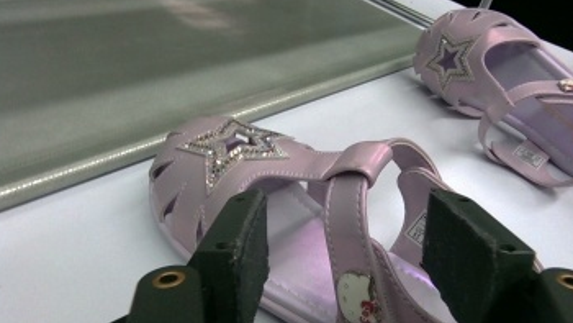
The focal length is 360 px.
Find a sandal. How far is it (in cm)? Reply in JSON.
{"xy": [485, 64], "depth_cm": 25.9}
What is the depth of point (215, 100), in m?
0.245
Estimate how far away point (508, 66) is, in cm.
25.4
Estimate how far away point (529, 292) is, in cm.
6.9
